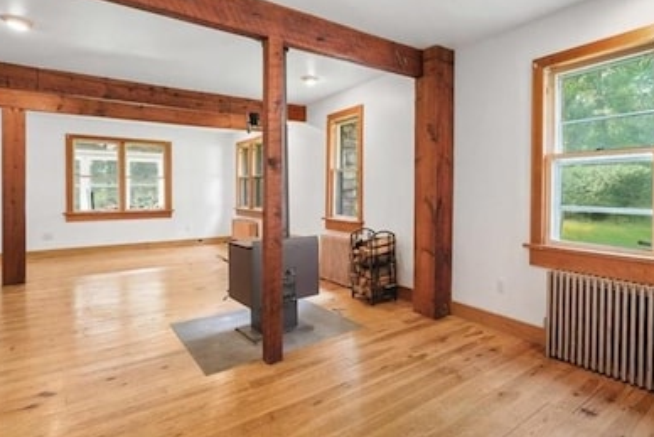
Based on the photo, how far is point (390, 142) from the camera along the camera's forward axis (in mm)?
4438

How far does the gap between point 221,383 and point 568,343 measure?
2.30 meters

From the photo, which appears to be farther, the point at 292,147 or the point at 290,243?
the point at 292,147

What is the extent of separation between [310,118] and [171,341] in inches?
145

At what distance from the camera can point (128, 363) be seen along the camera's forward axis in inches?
123

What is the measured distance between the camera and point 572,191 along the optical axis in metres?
2.68

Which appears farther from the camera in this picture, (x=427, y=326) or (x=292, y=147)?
(x=292, y=147)

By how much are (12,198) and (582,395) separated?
6364 mm

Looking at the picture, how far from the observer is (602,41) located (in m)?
2.32

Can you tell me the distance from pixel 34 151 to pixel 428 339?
7424 mm

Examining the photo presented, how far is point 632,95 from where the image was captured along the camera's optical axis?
2.27m

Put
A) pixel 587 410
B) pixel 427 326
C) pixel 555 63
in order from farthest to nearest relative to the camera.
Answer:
pixel 427 326
pixel 555 63
pixel 587 410

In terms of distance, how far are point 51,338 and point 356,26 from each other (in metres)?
3.49

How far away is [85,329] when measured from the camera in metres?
3.92

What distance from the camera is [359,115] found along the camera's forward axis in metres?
4.92

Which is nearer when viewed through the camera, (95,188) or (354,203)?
(354,203)

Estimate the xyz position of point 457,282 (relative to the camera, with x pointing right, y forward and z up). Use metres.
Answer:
(1.26, 3.61, -0.60)

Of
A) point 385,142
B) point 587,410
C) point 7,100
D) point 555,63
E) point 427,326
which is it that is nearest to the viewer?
point 587,410

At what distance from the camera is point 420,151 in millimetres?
3669

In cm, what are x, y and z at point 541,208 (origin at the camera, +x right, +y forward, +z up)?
(167, 279, 8)

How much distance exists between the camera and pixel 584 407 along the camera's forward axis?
2011mm

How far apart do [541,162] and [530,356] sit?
57.0 inches

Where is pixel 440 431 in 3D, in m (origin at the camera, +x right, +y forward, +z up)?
(0.59, 1.97, -1.07)
